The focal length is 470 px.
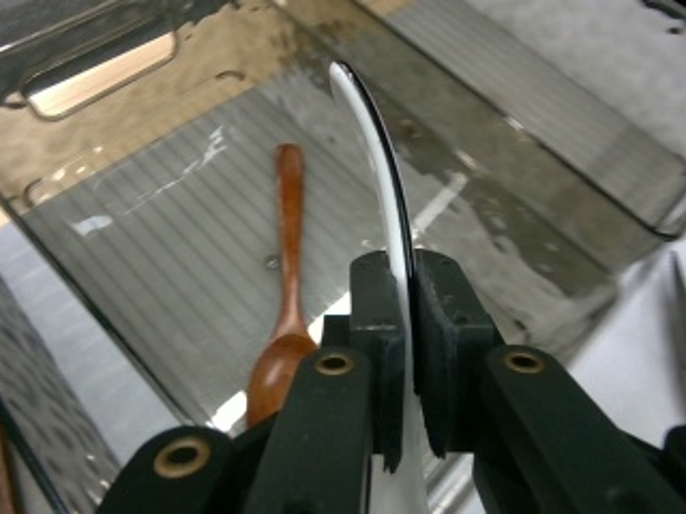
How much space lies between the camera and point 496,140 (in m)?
0.226

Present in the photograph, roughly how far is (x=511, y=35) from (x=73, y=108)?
0.304 m

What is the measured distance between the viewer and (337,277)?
0.830 feet

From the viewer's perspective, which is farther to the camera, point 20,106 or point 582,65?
point 582,65

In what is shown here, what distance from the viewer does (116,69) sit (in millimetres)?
255

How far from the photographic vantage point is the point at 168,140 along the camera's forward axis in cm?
28.3

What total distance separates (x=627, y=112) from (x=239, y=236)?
0.921 feet

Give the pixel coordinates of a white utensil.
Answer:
(386, 202)

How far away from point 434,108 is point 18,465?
254 mm

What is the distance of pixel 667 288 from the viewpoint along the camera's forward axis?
0.876ft

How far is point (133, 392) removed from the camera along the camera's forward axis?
0.722ft

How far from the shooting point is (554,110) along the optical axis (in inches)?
12.64

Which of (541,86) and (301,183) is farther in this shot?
(541,86)

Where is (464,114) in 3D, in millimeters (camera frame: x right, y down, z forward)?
(61, -72, 232)

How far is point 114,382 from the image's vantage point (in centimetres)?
22.2

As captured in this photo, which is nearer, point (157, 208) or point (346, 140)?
point (157, 208)

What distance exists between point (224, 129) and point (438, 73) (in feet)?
0.444

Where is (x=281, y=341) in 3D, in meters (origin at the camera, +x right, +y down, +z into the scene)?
(-0.028, 0.039, 0.217)
